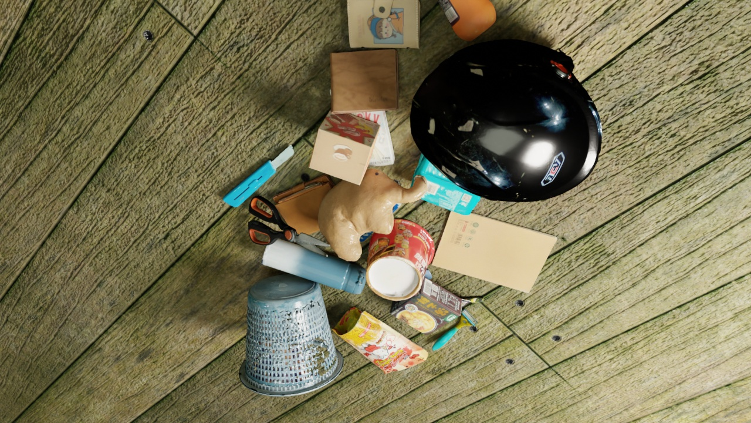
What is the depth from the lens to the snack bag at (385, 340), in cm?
123.2
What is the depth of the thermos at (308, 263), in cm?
113.3
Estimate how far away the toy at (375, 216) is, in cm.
97.9
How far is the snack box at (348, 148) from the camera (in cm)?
91.7
